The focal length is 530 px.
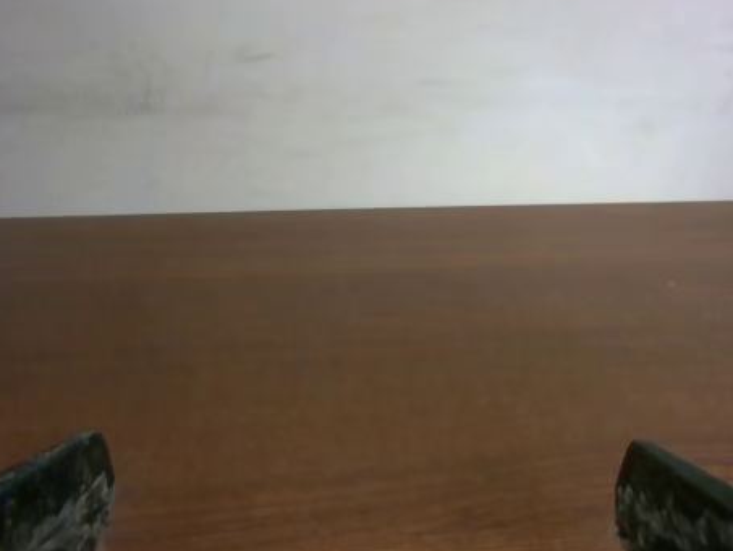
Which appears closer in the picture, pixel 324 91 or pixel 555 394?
pixel 555 394

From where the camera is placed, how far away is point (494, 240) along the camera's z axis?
563mm

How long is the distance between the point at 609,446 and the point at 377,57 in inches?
16.95

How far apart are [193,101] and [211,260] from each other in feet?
0.586

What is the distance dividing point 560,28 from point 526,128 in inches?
4.25

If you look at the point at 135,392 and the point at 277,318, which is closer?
the point at 135,392

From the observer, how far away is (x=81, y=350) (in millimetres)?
395

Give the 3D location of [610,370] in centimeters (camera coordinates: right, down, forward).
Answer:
(17.9, 6.9, 38.0)

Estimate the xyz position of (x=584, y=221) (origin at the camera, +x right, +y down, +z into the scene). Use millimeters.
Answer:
(254, -63, 607)

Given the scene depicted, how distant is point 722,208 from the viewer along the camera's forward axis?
0.645 metres

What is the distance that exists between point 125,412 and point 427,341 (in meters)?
0.218

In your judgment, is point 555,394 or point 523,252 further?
point 523,252

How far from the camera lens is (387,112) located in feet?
1.909

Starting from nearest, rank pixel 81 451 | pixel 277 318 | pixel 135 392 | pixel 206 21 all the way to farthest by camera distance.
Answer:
pixel 81 451 → pixel 135 392 → pixel 277 318 → pixel 206 21

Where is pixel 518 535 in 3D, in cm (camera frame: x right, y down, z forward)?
(7.8, 13.4, 26.7)

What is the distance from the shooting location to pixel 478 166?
62.0cm

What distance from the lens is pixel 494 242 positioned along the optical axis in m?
0.559

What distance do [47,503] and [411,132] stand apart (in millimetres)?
562

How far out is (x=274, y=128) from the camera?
0.582 m

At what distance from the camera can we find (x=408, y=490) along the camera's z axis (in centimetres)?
29.1

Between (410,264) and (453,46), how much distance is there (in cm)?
24.0

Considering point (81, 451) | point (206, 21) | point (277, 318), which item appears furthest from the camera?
point (206, 21)

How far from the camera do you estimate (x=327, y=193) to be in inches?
24.49
